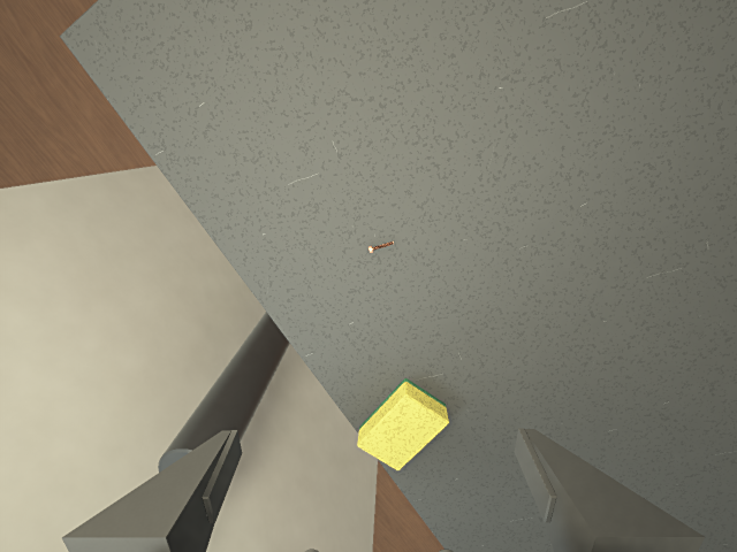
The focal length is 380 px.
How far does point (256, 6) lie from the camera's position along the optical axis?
1.118 feet

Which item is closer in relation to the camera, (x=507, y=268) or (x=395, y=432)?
(x=507, y=268)

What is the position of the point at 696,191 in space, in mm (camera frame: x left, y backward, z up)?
(-320, -371, 83)

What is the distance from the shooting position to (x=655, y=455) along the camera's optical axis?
0.489 meters

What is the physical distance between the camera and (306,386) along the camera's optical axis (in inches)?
44.49

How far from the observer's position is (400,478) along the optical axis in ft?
1.751

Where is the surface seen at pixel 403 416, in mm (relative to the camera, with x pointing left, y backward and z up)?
(-42, -452, -168)

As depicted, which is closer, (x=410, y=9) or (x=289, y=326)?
(x=410, y=9)

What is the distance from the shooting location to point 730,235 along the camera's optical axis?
0.384m

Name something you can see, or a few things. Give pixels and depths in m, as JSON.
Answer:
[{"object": "sponge", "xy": [402, 424], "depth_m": 0.456}, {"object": "bolt", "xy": [380, 246], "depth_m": 0.408}]

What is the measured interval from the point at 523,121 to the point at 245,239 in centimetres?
30.9

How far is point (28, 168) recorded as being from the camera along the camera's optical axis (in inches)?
54.36

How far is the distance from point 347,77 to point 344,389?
356 millimetres

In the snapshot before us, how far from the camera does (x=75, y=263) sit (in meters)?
0.657

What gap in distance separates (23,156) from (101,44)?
4.677 ft

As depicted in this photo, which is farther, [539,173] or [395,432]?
[395,432]

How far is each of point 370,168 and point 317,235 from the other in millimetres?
91

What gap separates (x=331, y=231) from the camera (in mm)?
411
